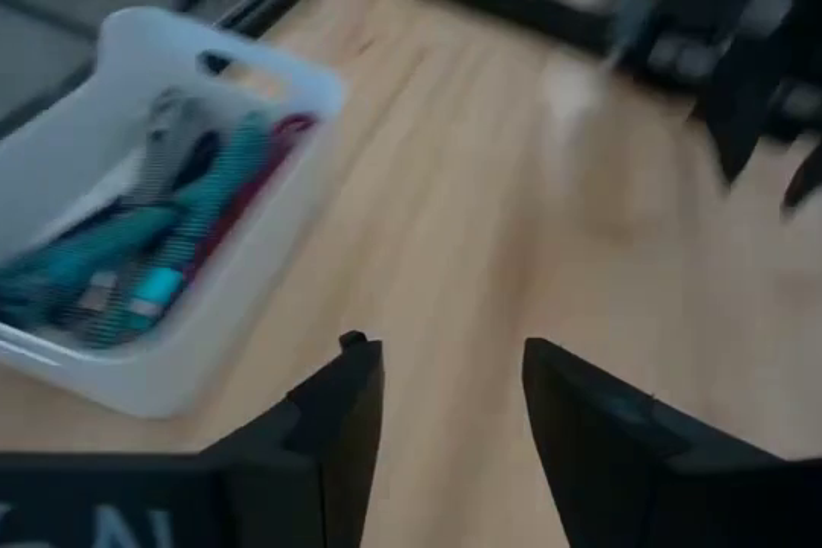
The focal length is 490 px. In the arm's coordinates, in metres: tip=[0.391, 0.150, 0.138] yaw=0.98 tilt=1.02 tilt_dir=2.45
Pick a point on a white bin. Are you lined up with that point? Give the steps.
White bin: pixel (3, 198)
Spot straight below the gripper: (389, 516)
Gap right in the image ≈ -0.198 m
Gap up in the image ≈ 0.124 m
Image right, in the arm's axes = (cos(yaw), sin(yaw)) = (cos(0.98), sin(0.98)) = (0.557, 0.830)
Image up, in the arm's axes = (-sin(yaw), cos(yaw)) = (-0.830, 0.557)
Move = gap right · image right + gap up · image up = -0.198 · (0.557, 0.830) + 0.124 · (-0.830, 0.557) = (-0.213, -0.095) m
New position = tip + move = (0.391, 0.150) + (-0.213, -0.095) = (0.178, 0.055) m
Length of the move = √((-0.213)² + (-0.095)²) = 0.233 m
Lined up (within 0.02 m)? 0.233 ≥ 0.02, so no
